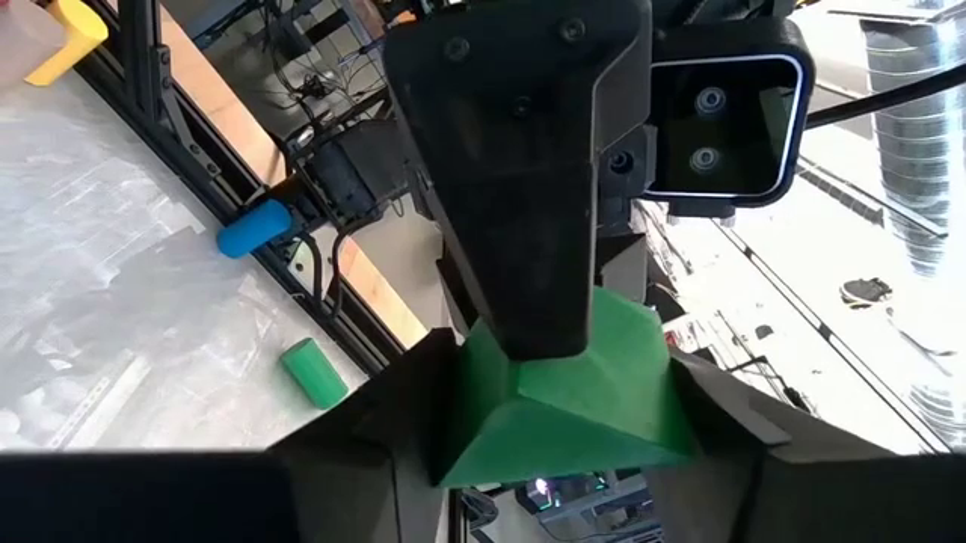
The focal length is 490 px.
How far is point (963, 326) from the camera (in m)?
2.52
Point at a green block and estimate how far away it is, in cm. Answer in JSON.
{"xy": [578, 414], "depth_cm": 7.3}
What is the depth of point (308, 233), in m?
0.48
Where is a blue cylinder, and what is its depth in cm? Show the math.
Pixel: (263, 223)
Edge pixels: (219, 249), (287, 209)
Size in the image = sqrt((287 - 219)**2 + (249 - 209)**2) = 79 px
True size ~ 7.0 cm
Distance from the camera = focal length * true size / size in the image = 490 * 7.0 / 79 = 43.4 cm
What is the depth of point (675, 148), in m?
0.15
